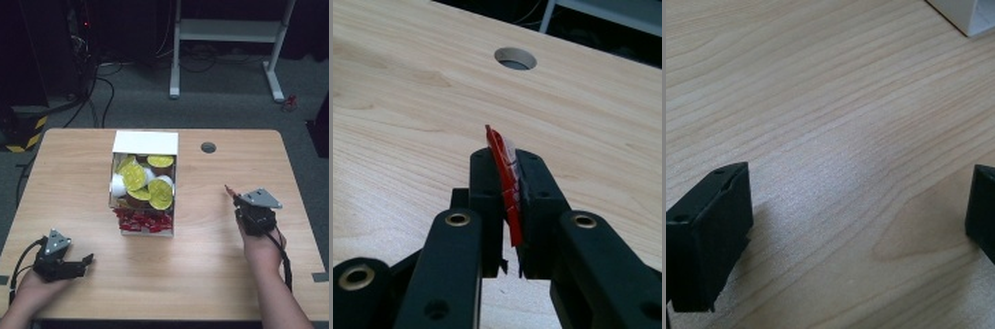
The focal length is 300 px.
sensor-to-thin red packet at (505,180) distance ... 90 millimetres.
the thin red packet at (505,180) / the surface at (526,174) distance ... 7 millimetres.
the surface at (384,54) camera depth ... 300 millimetres.
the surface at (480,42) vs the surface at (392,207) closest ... The surface at (392,207).
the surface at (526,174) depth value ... 90 millimetres.
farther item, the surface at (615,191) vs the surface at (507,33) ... The surface at (507,33).
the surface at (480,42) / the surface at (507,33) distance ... 50 millimetres.
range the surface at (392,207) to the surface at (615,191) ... 168 millimetres.
